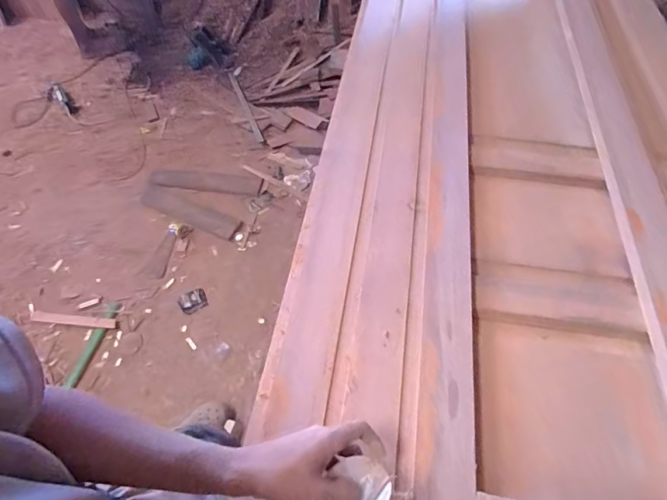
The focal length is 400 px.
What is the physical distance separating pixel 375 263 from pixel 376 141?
27.0 cm

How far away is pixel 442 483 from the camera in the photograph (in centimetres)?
45.5

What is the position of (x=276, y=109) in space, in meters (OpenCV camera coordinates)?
(-0.319, -0.790, 2.264)

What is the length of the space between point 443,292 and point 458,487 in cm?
24.7

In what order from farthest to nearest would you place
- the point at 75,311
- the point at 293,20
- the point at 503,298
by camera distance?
the point at 293,20, the point at 75,311, the point at 503,298

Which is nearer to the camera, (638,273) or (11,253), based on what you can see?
(638,273)

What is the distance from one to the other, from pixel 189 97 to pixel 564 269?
229.0 cm

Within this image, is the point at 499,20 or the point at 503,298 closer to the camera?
the point at 503,298

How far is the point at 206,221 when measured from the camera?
189.7cm

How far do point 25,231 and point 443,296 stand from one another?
2.165 m

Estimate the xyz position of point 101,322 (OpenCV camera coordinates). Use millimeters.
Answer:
(-928, 291, 1610)

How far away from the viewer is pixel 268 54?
2.605 m

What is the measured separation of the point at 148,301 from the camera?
5.560ft

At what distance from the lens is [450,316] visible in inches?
22.30

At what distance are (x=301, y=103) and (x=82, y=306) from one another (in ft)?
4.909

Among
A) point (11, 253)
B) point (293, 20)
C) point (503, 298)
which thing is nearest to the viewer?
point (503, 298)

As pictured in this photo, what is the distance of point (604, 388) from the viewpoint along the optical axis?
539 mm

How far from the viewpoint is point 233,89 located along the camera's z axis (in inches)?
106.29

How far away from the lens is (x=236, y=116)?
2323 millimetres

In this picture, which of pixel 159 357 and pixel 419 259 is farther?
pixel 159 357

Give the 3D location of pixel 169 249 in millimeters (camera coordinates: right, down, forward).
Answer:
(-741, -4, 1814)

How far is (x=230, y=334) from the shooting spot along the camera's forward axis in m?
1.626

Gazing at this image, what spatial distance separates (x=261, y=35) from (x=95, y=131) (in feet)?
3.820
